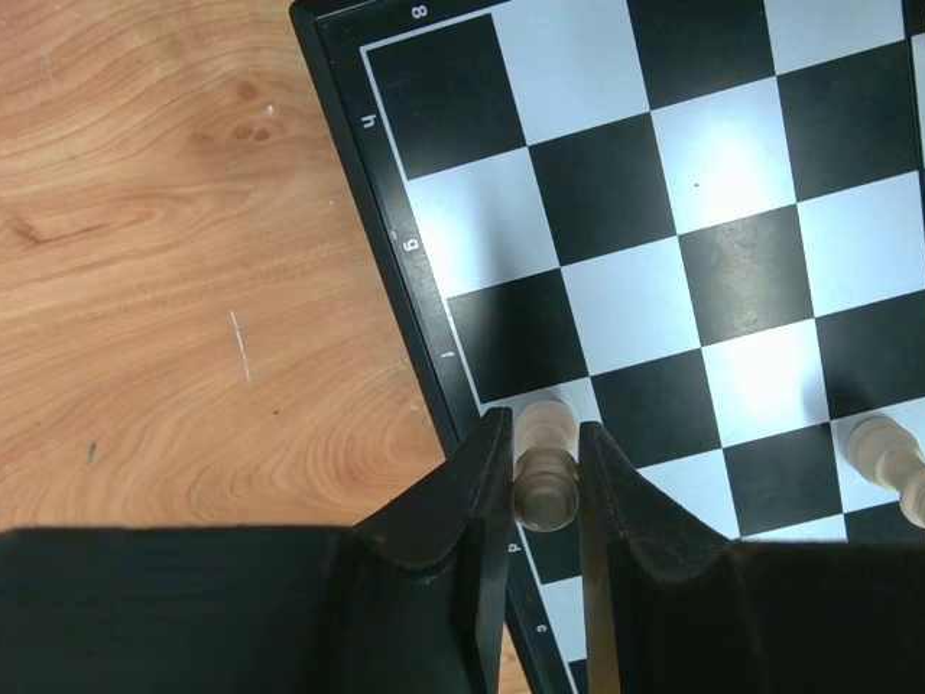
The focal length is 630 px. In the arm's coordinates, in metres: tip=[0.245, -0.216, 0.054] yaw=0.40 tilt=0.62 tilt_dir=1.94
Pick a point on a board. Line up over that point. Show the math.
Board: at (747, 227)
Spot straight below the gripper: (545, 430)
Error right in the image ≈ 0.052 m
Error up in the image ≈ 0.048 m
Image right, in the arm's axes = (cos(yaw), sin(yaw)) = (cos(0.40), sin(0.40)) = (0.921, 0.389)
Image up, in the arm's axes = (-sin(yaw), cos(yaw)) = (-0.389, 0.921)
Move = error right × image right + error up × image up = 0.052 × (0.921, 0.389) + 0.048 × (-0.389, 0.921) = (0.029, 0.064) m
Goal = tip + move = (0.245, -0.216) + (0.029, 0.064) = (0.274, -0.152) m
Distance to move = √(0.029² + 0.064²) = 0.070 m
Already lined up (within 0.02 m)? 0.070 ≥ 0.02, so no
